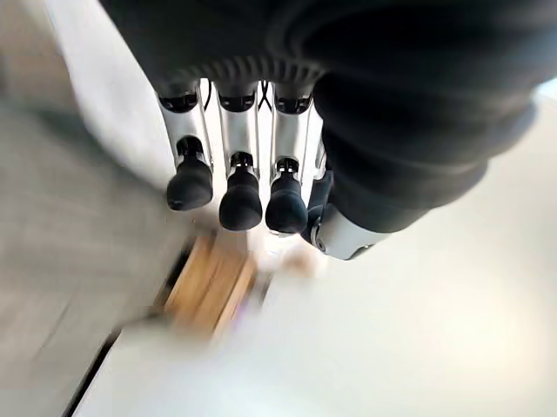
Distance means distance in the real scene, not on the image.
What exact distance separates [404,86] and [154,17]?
0.237 feet

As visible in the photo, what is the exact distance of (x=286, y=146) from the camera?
14.5 centimetres

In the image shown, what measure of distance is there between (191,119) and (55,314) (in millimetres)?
1132

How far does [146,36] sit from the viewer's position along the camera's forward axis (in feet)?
0.276

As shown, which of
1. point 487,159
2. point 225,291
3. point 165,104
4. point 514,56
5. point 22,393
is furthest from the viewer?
point 225,291

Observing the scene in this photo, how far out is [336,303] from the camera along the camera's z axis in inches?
63.49

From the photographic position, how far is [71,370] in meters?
1.084

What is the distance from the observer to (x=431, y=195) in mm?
94

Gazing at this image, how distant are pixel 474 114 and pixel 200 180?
0.371ft

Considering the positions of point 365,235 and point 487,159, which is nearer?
point 487,159

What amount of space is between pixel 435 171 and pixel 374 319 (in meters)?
1.671

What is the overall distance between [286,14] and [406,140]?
0.044 metres

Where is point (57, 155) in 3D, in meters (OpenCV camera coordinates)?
(-0.613, -0.184, 0.735)

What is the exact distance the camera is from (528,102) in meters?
0.066

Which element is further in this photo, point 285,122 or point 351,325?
point 351,325

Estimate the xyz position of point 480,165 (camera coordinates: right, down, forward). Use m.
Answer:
(0.060, -0.018, 0.083)

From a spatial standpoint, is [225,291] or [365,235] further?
[225,291]

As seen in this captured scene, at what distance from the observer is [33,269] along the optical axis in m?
0.800

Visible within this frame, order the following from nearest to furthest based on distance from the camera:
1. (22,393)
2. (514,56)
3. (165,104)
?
(514,56) → (165,104) → (22,393)

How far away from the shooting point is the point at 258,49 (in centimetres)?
7.9

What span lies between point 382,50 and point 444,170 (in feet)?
0.133

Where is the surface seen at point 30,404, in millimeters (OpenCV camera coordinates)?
(-913, 649, 961)

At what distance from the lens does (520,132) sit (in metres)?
0.072
